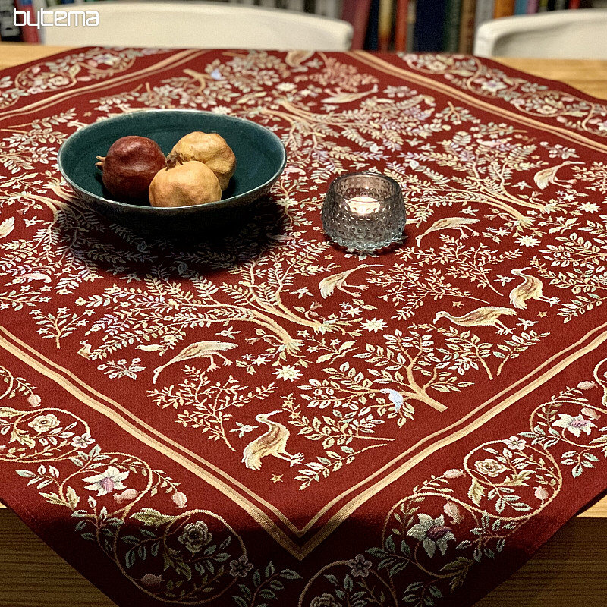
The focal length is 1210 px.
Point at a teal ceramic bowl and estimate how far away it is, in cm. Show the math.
Location: (167, 132)
Opposite edges: (60, 168), (283, 168)
Size in the image = 283 − 60 = 223 px
True size ≈ 23.2 cm
Depth = focal length × true size / size in the image = 1210 × 23.2 / 223 = 125.9 cm
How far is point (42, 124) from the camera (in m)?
1.452
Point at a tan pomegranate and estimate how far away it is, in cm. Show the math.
Location: (183, 184)
Opposite edges: (149, 187), (218, 182)
Size in the image = √((218 − 149)² + (187 − 182)²) = 69 px
True size ≈ 6.6 cm
Depth = focal length × true size / size in the image = 1210 × 6.6 / 69 = 115.7 cm
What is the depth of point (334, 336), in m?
1.095
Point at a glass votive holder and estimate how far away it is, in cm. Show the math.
Location: (363, 212)
Opposite edges: (322, 209), (405, 214)
Size in the image = √((405 − 322)² + (214 − 209)²) = 83 px
True size ≈ 8.3 cm
Depth = focal length × true size / size in the image = 1210 × 8.3 / 83 = 121.0 cm
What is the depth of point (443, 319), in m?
1.115
